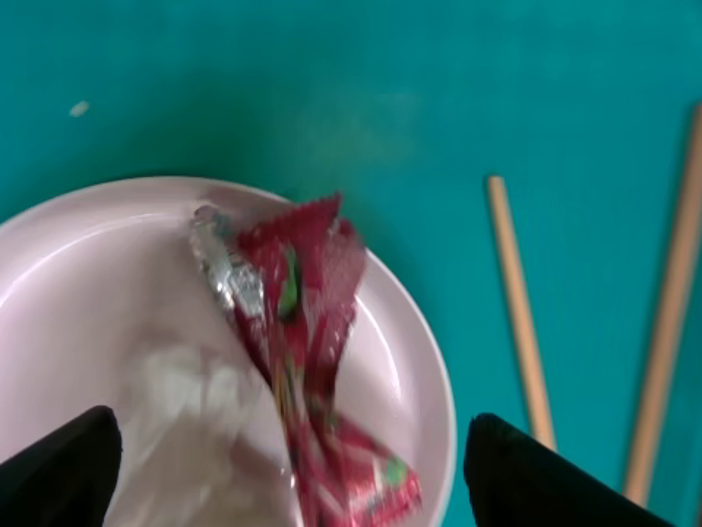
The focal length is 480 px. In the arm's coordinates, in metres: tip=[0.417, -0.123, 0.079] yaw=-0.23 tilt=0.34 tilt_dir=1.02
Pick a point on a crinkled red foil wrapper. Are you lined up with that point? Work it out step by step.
Crinkled red foil wrapper: pixel (357, 483)
Where the gripper would land: (268, 327)
Error right in the image ≈ 0.027 m
Error up in the image ≈ -0.043 m
Image right, in the arm's axes = (cos(yaw), sin(yaw)) = (cos(-0.23), sin(-0.23)) = (0.974, -0.228)
Image up, in the arm's axes = (-sin(yaw), cos(yaw)) = (0.228, 0.974)
Move = error right × image right + error up × image up = 0.027 × (0.974, -0.228) + (-0.043) × (0.228, 0.974) = (0.016, -0.048) m
Target = tip + move = (0.417, -0.123) + (0.016, -0.048) = (0.433, -0.171) m
Distance to move = √(0.016² + (-0.048)²) = 0.051 m
Lined up (within 0.02 m)? 0.051 ≥ 0.02, so no
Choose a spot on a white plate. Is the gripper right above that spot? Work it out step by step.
White plate: pixel (25, 324)
Where the gripper would land: (268, 327)
Error right in the image ≈ -0.084 m
Error up in the image ≈ 0.003 m
Image right, in the arm's axes = (cos(yaw), sin(yaw)) = (cos(-0.23), sin(-0.23)) = (0.974, -0.228)
Image up, in the arm's axes = (-sin(yaw), cos(yaw)) = (0.228, 0.974)
Move = error right × image right + error up × image up = -0.084 × (0.974, -0.228) + 0.003 × (0.228, 0.974) = (-0.081, 0.022) m
Target = tip + move = (0.417, -0.123) + (-0.081, 0.022) = (0.336, -0.101) m
Distance to move = √((-0.081)² + 0.022²) = 0.084 m
Lined up (within 0.02 m)? 0.084 ≥ 0.02, so no
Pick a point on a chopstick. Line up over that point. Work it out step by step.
Chopstick: pixel (516, 293)
Where the gripper would land: (268, 327)
Error right in the image ≈ 0.095 m
Error up in the image ≈ 0.012 m
Image right, in the arm's axes = (cos(yaw), sin(yaw)) = (cos(-0.23), sin(-0.23)) = (0.974, -0.228)
Image up, in the arm's axes = (-sin(yaw), cos(yaw)) = (0.228, 0.974)
Move = error right × image right + error up × image up = 0.095 × (0.974, -0.228) + 0.012 × (0.228, 0.974) = (0.095, -0.010) m
Target = tip + move = (0.417, -0.123) + (0.095, -0.010) = (0.512, -0.133) m
Distance to move = √(0.095² + (-0.010)²) = 0.096 m
Already lined up (within 0.02 m)? 0.096 ≥ 0.02, so no
